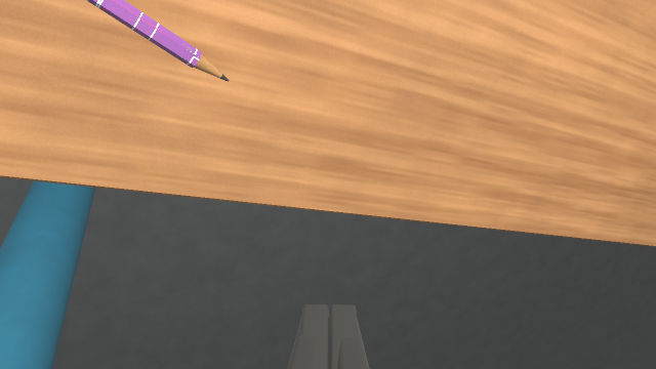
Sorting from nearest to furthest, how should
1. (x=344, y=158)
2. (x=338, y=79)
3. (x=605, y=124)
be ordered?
(x=338, y=79)
(x=344, y=158)
(x=605, y=124)

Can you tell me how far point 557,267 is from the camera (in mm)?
1746

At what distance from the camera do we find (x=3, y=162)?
18.0 centimetres

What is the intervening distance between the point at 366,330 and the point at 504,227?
1.325 metres

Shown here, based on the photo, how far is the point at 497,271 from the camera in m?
1.626

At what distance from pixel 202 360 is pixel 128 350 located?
0.224m

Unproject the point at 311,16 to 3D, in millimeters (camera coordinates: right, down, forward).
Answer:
(-8, -75, 193)

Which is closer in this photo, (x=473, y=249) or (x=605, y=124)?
(x=605, y=124)

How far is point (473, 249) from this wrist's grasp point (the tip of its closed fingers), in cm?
148.9

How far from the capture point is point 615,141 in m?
0.303

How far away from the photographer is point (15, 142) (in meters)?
0.178

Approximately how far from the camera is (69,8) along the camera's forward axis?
16.2cm

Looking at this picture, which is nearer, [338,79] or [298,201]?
[338,79]

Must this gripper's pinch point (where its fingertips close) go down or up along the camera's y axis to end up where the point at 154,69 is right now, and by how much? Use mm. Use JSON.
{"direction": "up", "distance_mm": 91}

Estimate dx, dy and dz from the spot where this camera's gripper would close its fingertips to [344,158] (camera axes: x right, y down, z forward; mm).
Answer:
(9, -57, 102)

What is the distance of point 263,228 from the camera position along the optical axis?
117.9cm

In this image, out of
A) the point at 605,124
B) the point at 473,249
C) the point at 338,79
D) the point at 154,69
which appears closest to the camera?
the point at 154,69

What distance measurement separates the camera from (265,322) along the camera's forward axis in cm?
135.3

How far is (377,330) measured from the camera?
1.559 meters

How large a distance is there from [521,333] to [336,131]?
2005 mm

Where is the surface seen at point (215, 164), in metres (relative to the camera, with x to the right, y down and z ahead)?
(-0.055, -0.010, 0.211)

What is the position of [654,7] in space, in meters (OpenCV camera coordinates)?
(0.194, -0.105, 0.256)

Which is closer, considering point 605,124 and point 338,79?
point 338,79

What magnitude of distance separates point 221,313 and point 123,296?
0.914 feet

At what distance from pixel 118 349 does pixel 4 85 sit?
125.0 centimetres

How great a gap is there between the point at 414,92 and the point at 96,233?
3.315ft
